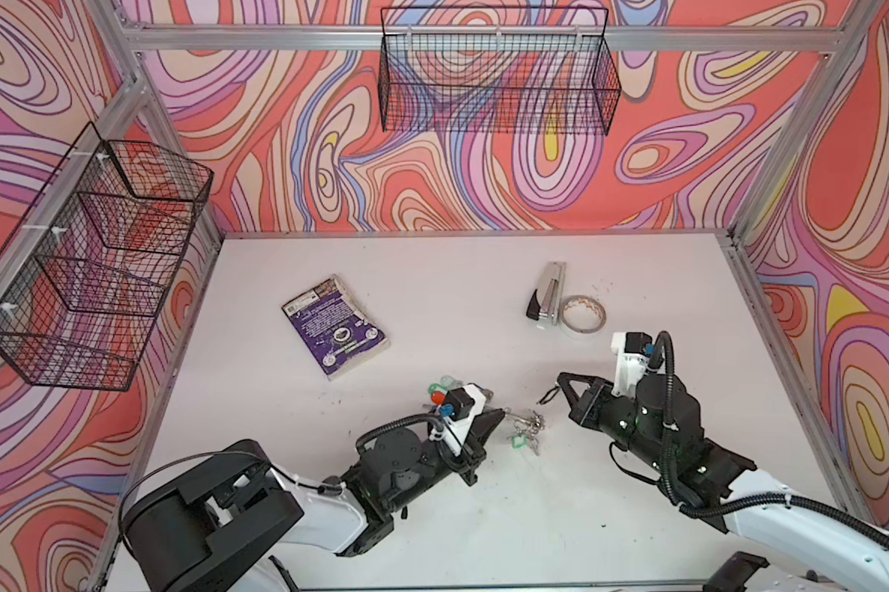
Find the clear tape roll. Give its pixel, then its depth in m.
(583, 316), 1.092 m
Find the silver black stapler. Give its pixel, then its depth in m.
(544, 306), 1.083 m
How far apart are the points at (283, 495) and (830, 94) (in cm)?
111.2
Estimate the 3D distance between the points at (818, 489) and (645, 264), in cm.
51.2
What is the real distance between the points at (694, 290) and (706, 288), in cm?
2.7
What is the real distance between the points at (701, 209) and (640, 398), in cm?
78.5
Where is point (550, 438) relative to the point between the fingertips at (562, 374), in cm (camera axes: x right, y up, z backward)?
-0.1, -12.4, -10.2
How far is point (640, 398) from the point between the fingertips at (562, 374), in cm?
20.0
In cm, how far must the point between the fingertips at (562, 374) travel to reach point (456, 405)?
21.7
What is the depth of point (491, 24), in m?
0.941
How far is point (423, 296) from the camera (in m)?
1.116
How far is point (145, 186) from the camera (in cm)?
100.6
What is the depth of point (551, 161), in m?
1.162
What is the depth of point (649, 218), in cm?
127.1
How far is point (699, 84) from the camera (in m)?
1.033
